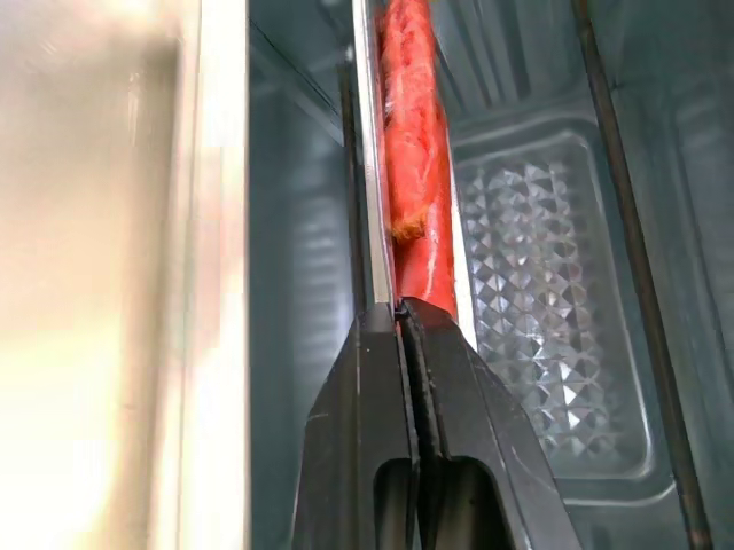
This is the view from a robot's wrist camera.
> I need to know which of the spot at pixel (524, 444) and the spot at pixel (112, 296) is farther from the camera.
spot at pixel (112, 296)
> I need to know which of the spot at pixel (334, 422) and the spot at pixel (440, 138) is farther from the camera.
spot at pixel (440, 138)
> I need to know which of the spot at pixel (305, 504) and the spot at pixel (430, 160) is farther from the camera.
spot at pixel (430, 160)
